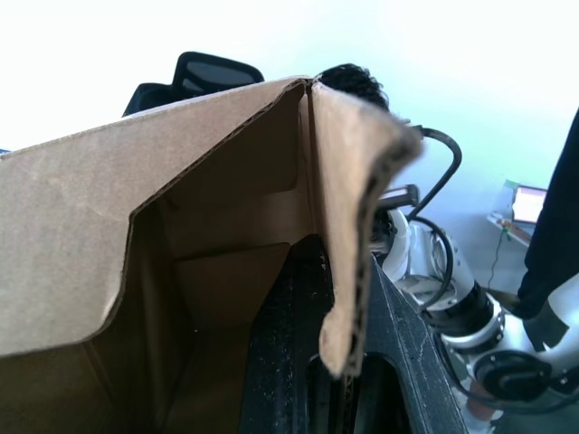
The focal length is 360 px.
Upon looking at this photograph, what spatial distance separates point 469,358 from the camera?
0.33 meters

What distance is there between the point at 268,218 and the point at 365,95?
84.8cm

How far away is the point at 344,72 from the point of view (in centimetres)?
91.8

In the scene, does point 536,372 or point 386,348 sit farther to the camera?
point 536,372

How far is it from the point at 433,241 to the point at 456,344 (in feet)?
0.34

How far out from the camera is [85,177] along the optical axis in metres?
0.06

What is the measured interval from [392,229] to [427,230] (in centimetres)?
6.2

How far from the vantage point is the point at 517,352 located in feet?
1.05

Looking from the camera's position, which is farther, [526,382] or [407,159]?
[526,382]

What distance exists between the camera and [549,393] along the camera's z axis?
0.32m

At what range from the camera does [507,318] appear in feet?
1.09

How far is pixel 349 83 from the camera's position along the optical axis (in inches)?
35.55

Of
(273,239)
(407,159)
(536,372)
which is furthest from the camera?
(536,372)

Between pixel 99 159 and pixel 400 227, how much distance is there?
23.3 cm

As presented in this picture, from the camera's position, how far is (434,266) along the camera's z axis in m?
0.30

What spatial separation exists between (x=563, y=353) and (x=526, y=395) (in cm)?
5.0

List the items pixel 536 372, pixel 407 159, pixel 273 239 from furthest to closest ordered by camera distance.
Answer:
pixel 536 372, pixel 273 239, pixel 407 159

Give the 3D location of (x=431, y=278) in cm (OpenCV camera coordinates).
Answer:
(11.5, 5.2, 29.2)

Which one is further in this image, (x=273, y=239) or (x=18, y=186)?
(x=273, y=239)

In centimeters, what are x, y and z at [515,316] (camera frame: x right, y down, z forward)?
(21.9, 9.9, 34.5)

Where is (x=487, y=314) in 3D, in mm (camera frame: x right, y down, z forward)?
(179, 90, 322)

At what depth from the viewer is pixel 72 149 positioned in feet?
0.20

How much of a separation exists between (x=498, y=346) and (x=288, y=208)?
0.30m
